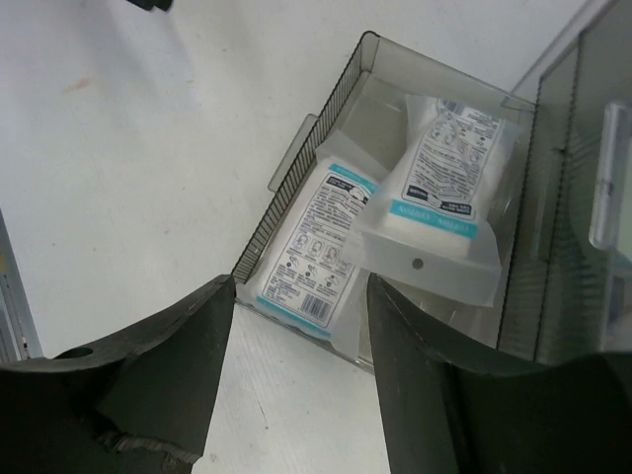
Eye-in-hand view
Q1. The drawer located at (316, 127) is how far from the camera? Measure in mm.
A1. 323 millimeters

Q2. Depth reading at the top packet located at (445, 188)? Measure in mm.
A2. 278 millimeters

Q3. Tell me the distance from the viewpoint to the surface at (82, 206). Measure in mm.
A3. 348 millimeters

